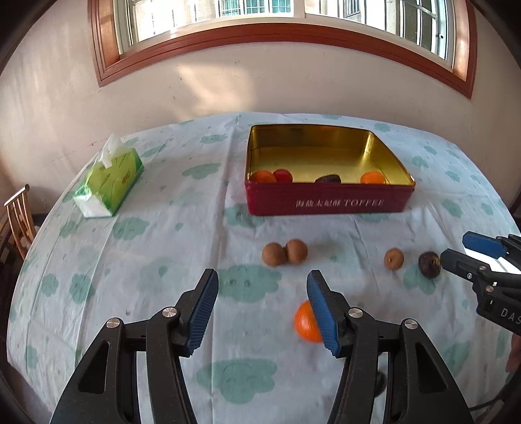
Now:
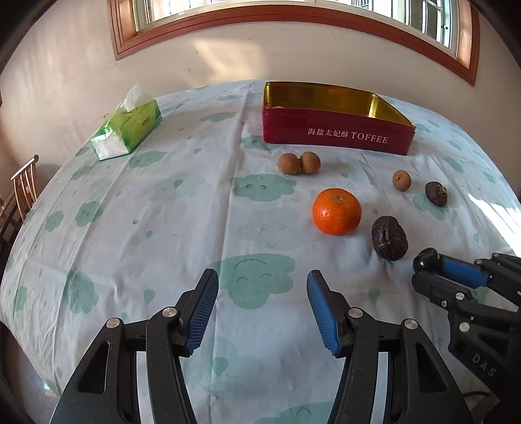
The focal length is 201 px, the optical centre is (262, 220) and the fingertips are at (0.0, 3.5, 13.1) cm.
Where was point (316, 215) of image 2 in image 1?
[297, 328]
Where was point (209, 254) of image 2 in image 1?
[200, 357]
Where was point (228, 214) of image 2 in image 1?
[214, 316]
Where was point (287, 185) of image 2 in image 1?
[272, 279]
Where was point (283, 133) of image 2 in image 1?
[269, 208]
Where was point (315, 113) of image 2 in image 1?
[303, 185]
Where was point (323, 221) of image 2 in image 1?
[304, 332]
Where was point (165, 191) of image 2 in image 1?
[152, 280]
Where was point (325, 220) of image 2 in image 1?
[306, 331]
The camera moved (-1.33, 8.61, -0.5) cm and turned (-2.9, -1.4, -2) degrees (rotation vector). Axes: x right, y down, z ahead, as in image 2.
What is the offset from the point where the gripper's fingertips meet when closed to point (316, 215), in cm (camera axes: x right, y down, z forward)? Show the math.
Match in image 1: (297, 328)
Lens distortion: too large to triangulate
Depth ≈ 15.5 cm
Right of the camera ≈ 4.3 cm
Down from the camera ≈ -0.5 cm
Offset = (right, down, depth) - fingertips = (4.3, -0.5, 15.5) - (0.0, 3.5, 13.1) = (4.3, -4.0, 2.4) cm
If I closed now, would that point be between the fingertips? no
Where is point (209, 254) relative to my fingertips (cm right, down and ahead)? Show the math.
Match in image 1: (200, 357)
Lens distortion: too large to triangulate
Depth ≈ 15.7 cm
Right of the camera ≈ -4.3 cm
Down from the camera ≈ 2.7 cm
Offset = (right, down, depth) - fingertips = (-4.3, 2.7, 15.7) - (0.0, 3.5, 13.1) = (-4.3, -0.8, 2.6) cm
If I closed now, would that point be between the fingertips? no
